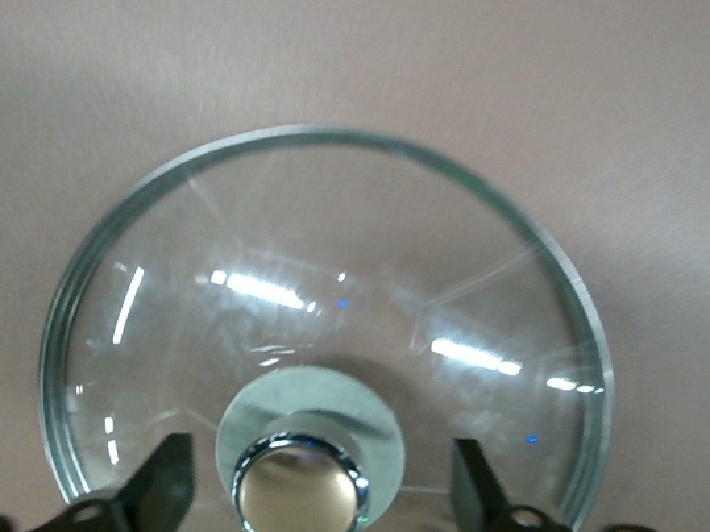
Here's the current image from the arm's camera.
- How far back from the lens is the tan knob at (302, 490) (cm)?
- 15.4 cm
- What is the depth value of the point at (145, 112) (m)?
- 0.204 m
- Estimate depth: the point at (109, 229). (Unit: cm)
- 21.1 cm
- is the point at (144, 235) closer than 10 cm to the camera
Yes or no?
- no
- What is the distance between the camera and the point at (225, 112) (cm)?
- 20.2 cm
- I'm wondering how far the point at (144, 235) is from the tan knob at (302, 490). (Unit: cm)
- 12.2 cm
